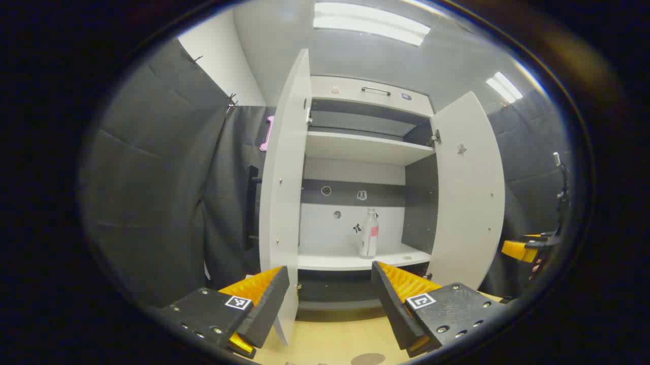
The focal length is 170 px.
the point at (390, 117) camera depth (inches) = 23.5
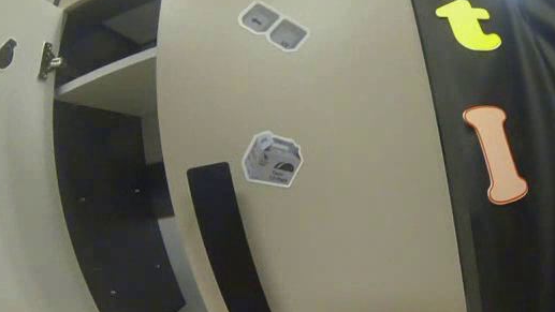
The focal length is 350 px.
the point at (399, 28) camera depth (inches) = 12.5
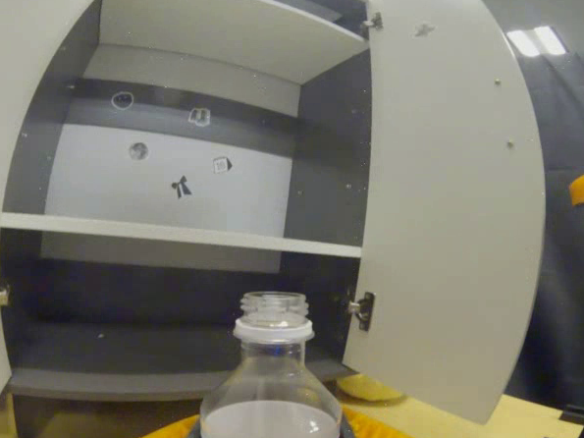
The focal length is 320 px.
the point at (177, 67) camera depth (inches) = 10.2
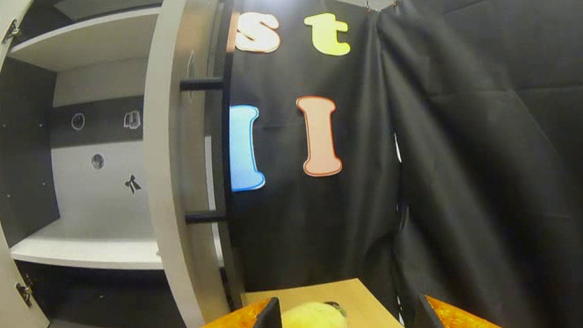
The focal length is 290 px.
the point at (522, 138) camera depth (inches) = 20.5
